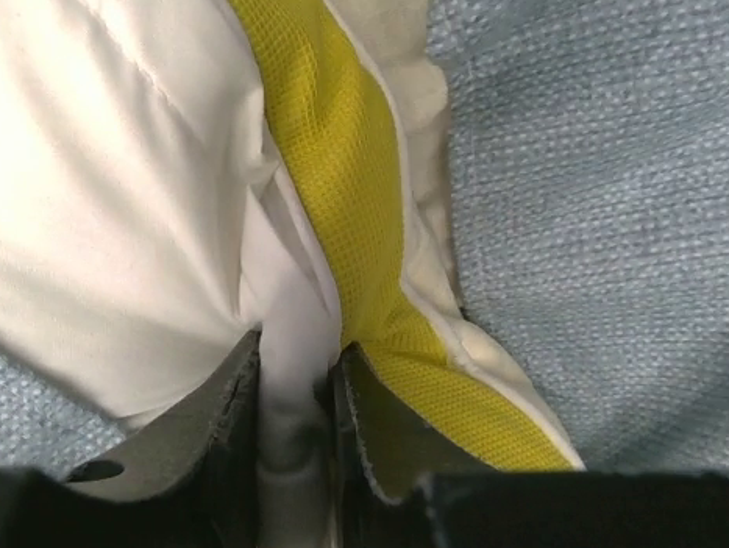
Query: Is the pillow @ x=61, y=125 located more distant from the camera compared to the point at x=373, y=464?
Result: Yes
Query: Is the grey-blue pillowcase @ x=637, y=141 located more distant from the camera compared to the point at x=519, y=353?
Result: No
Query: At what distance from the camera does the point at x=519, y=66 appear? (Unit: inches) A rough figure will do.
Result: 6 inches
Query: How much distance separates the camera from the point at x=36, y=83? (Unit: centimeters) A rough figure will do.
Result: 13 centimeters
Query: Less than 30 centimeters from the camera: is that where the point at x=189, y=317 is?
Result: Yes
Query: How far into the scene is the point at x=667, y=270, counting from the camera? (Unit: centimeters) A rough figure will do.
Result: 16 centimeters
